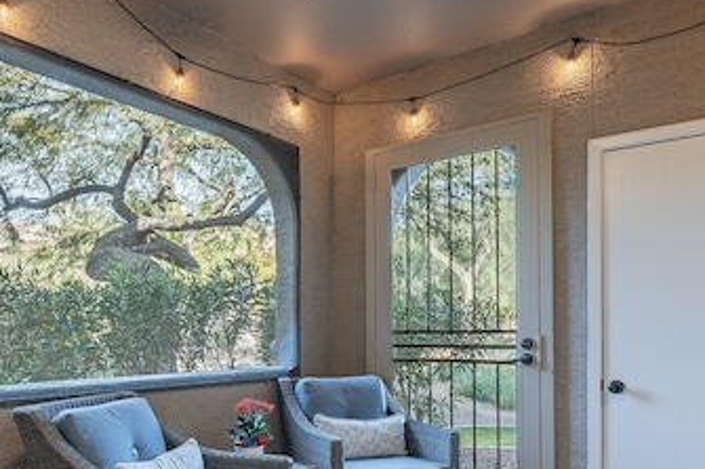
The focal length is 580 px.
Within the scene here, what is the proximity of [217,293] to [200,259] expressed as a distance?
231 mm

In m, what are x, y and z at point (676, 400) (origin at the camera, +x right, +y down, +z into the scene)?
(1.52, 0.81, 2.95)

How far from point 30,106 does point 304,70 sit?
5.46ft

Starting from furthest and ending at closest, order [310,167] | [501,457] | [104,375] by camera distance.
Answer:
[310,167] → [501,457] → [104,375]

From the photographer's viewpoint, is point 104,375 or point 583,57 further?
point 583,57

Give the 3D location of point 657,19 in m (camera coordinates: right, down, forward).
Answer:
(1.43, -1.00, 3.26)

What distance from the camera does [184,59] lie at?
10.2 ft

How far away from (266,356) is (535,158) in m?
1.90

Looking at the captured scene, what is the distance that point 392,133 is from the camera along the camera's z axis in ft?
13.0

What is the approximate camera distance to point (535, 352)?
3.25 meters

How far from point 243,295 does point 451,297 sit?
1.26 m

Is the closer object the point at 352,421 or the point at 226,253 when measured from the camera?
the point at 352,421

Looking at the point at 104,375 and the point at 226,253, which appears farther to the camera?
the point at 226,253

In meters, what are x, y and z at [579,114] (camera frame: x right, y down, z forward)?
(1.14, -0.59, 3.37)

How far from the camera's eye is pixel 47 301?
2594mm

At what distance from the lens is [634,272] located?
3.14 metres

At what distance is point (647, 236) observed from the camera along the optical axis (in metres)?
3.13

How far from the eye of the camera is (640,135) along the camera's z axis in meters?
3.20

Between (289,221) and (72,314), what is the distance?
1500mm

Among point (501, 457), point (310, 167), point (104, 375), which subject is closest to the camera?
point (104, 375)

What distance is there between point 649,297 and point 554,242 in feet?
1.69

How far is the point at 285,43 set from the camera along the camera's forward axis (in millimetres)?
3472

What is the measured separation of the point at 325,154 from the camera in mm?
4071
